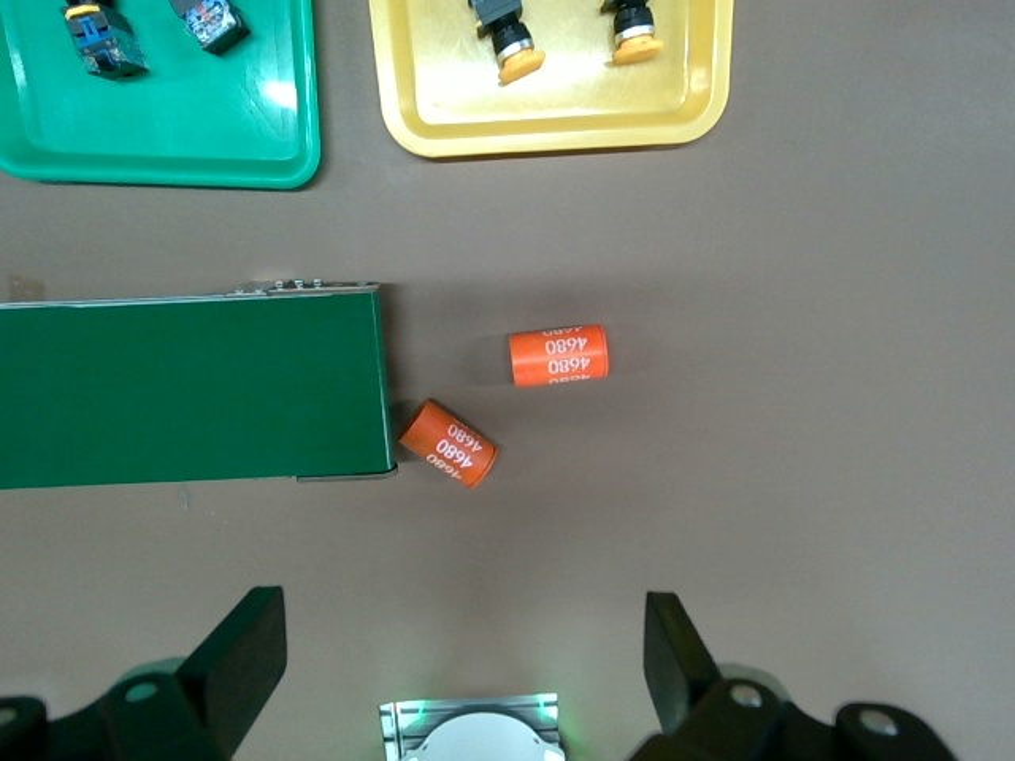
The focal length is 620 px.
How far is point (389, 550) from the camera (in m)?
0.613
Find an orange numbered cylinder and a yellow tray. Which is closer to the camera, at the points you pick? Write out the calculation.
Orange numbered cylinder: pixel (438, 436), depth ≈ 53.6 cm
Yellow tray: pixel (446, 103), depth ≈ 48.6 cm
Comparison: 48.6 < 53.6
Answer: yellow tray
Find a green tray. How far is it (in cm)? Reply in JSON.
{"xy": [227, 119], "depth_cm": 48.3}
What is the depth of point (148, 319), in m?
0.460
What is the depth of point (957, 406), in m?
0.585
